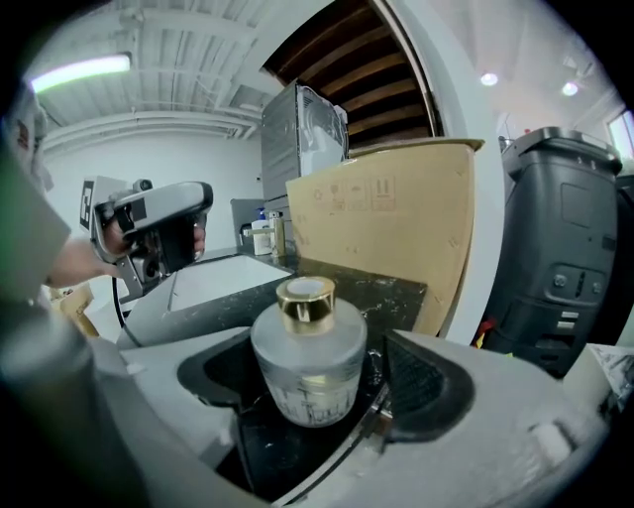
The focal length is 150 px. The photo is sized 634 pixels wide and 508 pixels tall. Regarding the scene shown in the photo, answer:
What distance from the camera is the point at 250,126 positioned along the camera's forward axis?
1834mm

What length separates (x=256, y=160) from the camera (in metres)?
2.347

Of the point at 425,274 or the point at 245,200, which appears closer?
the point at 425,274

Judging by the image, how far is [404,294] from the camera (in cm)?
24.7

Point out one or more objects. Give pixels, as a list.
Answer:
- bottle [307,359]

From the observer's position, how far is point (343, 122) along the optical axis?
1051 mm

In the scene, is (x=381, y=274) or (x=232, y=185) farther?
(x=232, y=185)

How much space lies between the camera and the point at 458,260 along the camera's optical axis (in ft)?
0.716

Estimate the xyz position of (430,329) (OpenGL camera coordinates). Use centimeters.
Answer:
(26.5, -18.7, -28.5)

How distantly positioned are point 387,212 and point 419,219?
0.209 ft

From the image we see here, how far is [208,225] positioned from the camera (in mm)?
1987

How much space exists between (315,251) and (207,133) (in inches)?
111.51

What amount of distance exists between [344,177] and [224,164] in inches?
103.81

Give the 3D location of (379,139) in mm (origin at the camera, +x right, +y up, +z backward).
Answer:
(810, 1498, -1645)

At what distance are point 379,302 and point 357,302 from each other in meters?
0.038

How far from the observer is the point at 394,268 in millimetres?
314

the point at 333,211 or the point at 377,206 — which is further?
the point at 333,211

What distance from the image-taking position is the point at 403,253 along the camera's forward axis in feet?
0.949
